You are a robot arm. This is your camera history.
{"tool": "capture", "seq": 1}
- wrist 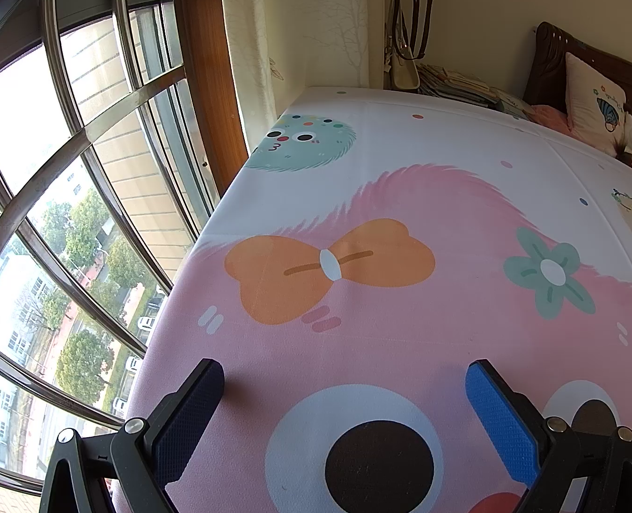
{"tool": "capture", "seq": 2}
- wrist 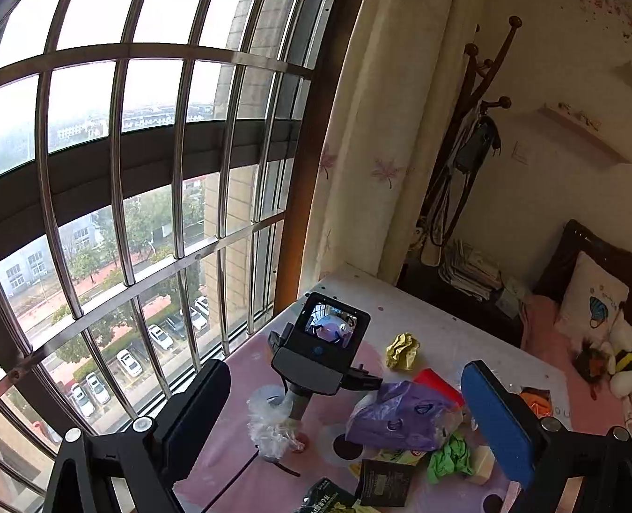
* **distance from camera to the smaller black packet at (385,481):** 259 millimetres
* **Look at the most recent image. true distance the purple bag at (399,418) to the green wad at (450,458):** 105 millimetres
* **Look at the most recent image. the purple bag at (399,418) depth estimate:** 301 millimetres
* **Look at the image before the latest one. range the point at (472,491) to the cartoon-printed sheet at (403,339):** 69 millimetres
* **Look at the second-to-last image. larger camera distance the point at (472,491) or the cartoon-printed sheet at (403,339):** The cartoon-printed sheet at (403,339)
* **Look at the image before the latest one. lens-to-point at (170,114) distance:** 364 millimetres
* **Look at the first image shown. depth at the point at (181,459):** 61 millimetres
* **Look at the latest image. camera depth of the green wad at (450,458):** 285 millimetres
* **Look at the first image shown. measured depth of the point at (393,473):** 75 millimetres
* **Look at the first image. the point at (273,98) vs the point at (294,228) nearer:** The point at (294,228)
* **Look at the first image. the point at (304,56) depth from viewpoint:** 315 millimetres
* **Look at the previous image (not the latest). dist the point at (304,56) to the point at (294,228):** 297 millimetres
